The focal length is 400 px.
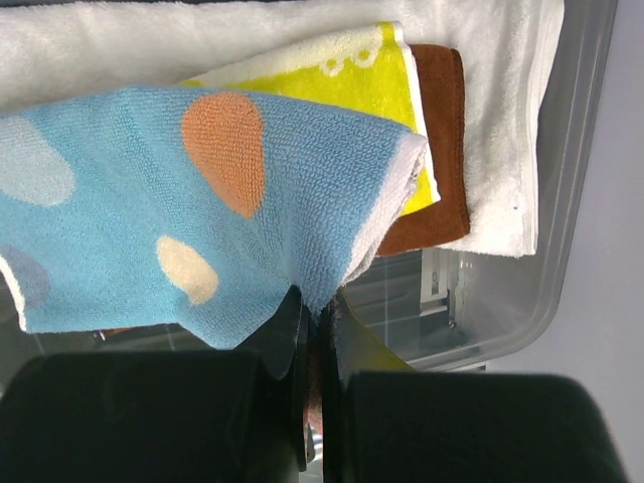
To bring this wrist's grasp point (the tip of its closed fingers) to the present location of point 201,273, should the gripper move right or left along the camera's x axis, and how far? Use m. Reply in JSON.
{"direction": "left", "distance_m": 0.056}

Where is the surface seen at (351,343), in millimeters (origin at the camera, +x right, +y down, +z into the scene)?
(6, 22, 85)

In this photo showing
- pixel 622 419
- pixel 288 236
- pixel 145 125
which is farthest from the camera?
pixel 622 419

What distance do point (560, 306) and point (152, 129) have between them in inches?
13.26

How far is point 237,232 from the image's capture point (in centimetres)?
16.0

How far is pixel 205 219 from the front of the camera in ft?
0.56

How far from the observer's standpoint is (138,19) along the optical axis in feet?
0.75

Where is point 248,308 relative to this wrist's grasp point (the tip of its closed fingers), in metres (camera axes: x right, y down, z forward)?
(-0.030, 0.011, 0.021)

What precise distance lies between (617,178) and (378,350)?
26.2 cm

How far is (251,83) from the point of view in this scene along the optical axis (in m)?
0.23

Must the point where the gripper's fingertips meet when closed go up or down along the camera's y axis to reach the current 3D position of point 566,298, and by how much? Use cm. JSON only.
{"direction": "down", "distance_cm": 3.0}

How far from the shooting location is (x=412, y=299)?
0.41 metres

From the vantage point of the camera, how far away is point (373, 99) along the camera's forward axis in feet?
0.79

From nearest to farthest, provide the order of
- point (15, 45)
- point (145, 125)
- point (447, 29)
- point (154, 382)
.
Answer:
point (154, 382), point (145, 125), point (15, 45), point (447, 29)

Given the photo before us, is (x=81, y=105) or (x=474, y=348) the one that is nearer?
(x=81, y=105)

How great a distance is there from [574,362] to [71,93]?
425 millimetres

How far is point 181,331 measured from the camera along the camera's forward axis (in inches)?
13.92

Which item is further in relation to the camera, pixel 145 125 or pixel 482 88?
pixel 482 88

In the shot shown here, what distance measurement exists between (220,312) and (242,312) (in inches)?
0.62

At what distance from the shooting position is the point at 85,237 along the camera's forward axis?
8.02 inches

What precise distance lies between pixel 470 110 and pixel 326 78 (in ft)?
0.39

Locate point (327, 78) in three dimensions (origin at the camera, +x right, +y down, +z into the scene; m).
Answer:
(0.002, -0.097, 0.235)

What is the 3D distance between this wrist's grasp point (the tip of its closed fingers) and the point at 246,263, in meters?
0.04

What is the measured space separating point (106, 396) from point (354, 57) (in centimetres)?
23.8

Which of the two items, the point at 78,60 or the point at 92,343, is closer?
the point at 78,60

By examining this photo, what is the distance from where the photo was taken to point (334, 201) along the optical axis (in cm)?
11.9

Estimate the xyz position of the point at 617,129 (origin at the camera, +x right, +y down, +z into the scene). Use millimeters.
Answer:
(190, -72, 252)
